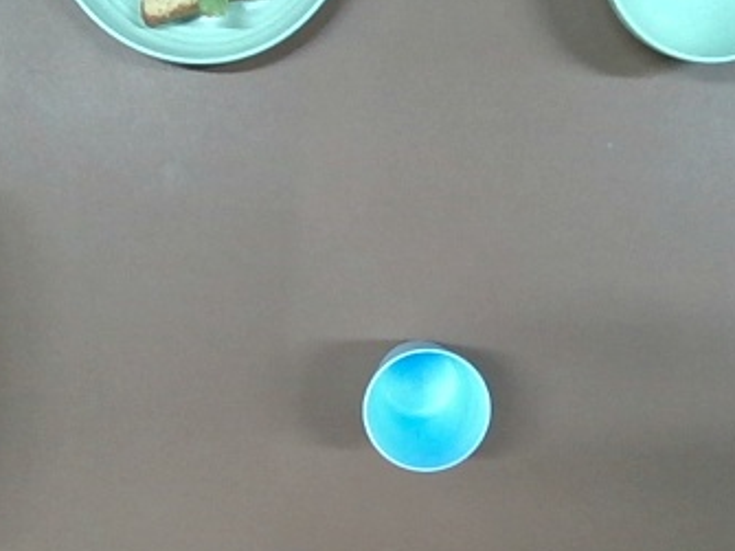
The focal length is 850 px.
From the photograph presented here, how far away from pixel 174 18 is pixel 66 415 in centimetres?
28.4

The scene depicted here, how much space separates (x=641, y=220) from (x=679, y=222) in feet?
0.082

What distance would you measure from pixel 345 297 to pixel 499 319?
0.107 metres

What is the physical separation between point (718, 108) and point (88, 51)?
1.370 feet

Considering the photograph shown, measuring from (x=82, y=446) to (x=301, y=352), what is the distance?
6.90 inches

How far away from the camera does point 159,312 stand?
591mm

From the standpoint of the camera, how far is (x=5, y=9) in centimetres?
56.8

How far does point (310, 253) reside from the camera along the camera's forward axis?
0.587 metres

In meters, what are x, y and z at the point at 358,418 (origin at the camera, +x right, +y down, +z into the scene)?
(-0.007, 0.102, 0.599)

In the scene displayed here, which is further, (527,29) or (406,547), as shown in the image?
(406,547)

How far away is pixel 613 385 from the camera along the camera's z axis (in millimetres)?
596

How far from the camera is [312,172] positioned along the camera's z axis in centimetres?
58.0

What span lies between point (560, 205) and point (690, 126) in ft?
0.319

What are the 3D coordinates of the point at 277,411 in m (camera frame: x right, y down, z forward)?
(-0.064, 0.097, 0.598)

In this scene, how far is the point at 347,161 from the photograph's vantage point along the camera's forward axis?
0.580m

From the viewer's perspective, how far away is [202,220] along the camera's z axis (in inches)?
22.99

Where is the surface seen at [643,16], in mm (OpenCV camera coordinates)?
(171, -159, 547)

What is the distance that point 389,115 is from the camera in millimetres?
576

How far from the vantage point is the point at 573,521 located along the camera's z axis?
0.607m

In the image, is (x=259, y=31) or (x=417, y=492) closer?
(x=259, y=31)
